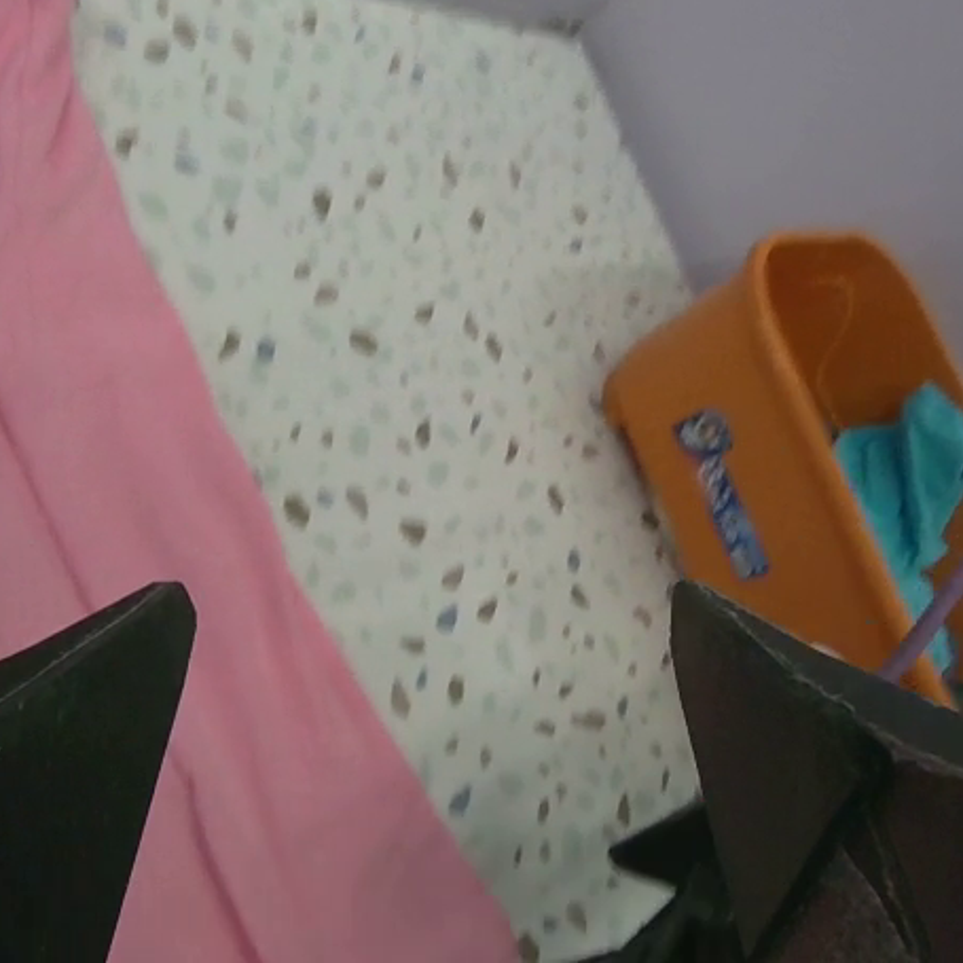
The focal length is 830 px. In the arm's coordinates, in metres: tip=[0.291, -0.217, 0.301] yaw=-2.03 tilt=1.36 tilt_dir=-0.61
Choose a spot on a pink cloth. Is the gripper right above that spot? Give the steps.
Pink cloth: at (9, 456)
Where the gripper would land: (74, 766)
Gap right in the picture ≈ -0.056 m
Gap up in the picture ≈ 0.132 m
Picture right, in the arm's axes = (cos(yaw), sin(yaw)) = (cos(-2.03), sin(-2.03)) = (-0.443, -0.896)
Picture up, in the arm's axes = (-sin(yaw), cos(yaw)) = (0.896, -0.443)
Move = gap right · picture right + gap up · picture up = -0.056 · (-0.443, -0.896) + 0.132 · (0.896, -0.443) = (0.143, -0.008) m
Target = tip + move = (0.291, -0.217) + (0.143, -0.008) = (0.434, -0.225) m
Length of the move = √(0.143² + (-0.008)²) = 0.143 m
Lined up (within 0.02 m)? 0.143 ≥ 0.02, so no
